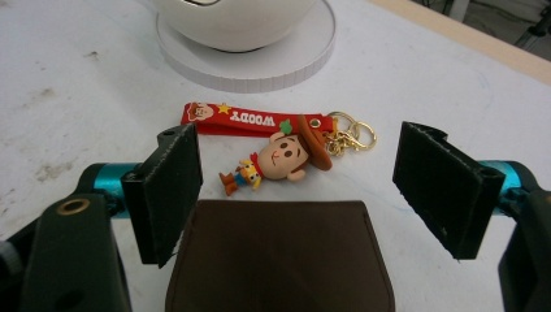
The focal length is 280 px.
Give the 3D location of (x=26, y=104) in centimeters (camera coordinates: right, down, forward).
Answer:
(-18.7, -3.8, 21.1)

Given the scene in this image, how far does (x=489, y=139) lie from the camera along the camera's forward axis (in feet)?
0.719

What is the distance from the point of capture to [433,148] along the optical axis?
3.51 inches

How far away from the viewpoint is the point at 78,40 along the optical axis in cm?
25.1

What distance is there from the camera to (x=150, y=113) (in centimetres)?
21.3

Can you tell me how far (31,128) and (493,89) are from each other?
1.224 feet

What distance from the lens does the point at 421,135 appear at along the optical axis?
9.5 centimetres

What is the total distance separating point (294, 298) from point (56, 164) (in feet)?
0.577

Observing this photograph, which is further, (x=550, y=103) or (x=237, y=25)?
(x=550, y=103)

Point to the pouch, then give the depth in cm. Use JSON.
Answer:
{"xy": [280, 255], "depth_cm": 13.7}

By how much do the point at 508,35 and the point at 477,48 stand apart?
1420 millimetres

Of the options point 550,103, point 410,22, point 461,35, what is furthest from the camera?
point 461,35

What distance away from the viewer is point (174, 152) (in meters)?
0.087

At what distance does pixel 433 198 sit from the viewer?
90mm

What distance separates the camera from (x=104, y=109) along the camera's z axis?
213mm

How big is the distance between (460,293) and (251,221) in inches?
5.01

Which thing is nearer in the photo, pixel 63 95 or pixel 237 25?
pixel 237 25

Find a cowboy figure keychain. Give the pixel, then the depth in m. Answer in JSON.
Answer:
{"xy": [282, 156], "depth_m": 0.175}

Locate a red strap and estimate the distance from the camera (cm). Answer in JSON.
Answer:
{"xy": [243, 120], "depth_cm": 20.3}

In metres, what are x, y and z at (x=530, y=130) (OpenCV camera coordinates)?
(0.206, -0.020, 0.226)
